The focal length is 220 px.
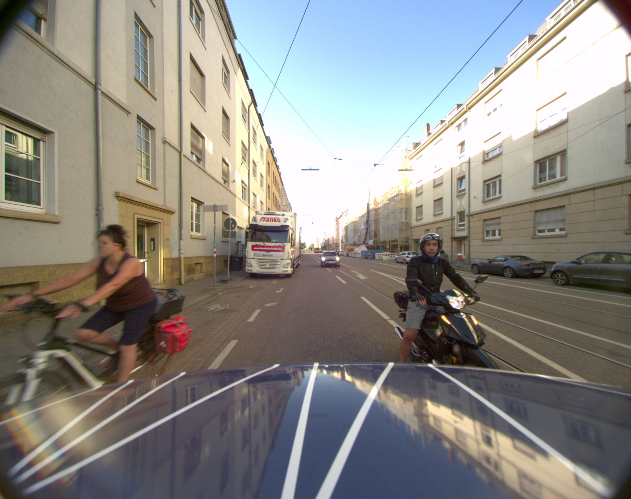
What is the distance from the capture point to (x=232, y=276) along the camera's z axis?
516 inches

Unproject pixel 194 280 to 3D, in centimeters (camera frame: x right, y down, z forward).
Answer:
(-572, 133, 1039)

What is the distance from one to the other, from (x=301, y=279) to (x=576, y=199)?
1567 cm

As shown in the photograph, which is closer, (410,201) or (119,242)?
(119,242)

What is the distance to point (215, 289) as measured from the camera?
29.0 ft

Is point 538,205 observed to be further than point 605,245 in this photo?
Yes

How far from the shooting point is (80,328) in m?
1.64

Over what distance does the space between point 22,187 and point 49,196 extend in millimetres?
359

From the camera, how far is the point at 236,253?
16.3 metres

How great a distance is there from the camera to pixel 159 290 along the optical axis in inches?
307

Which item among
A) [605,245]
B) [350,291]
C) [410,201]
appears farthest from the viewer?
[410,201]

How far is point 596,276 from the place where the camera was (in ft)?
27.5

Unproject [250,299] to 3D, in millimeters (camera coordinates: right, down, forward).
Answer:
(-2274, 1619, 7644)

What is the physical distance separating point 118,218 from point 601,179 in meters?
20.6

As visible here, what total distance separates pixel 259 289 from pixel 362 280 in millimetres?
5280

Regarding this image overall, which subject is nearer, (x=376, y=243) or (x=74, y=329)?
(x=74, y=329)

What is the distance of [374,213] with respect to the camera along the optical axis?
42.3 meters

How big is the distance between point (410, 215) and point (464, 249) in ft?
35.1

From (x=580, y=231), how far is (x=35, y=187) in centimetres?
2125

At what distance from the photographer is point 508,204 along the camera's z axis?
16.2 m

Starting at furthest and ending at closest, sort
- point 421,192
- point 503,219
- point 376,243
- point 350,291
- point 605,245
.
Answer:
point 376,243, point 421,192, point 503,219, point 605,245, point 350,291

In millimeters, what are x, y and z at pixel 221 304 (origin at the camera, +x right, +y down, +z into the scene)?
(-2979, 1623, 6915)

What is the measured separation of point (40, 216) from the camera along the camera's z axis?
4.51m
